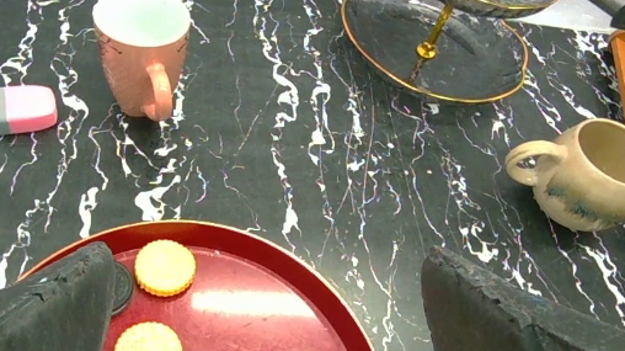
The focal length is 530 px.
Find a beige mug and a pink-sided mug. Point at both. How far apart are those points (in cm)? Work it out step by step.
Beige mug: at (593, 175), depth ~ 47.7 cm
Pink-sided mug: at (140, 16), depth ~ 45.9 cm
Gap in the image plane ~ 42.7 cm
Depth gap = 47.7 - 45.9 = 1.8 cm
Distance = sqrt(gap in the image plane**2 + depth gap**2) = sqrt(42.7**2 + 1.8**2) = 42.7 cm
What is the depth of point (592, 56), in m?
0.747
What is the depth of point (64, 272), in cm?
11.6
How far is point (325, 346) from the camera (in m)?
0.420
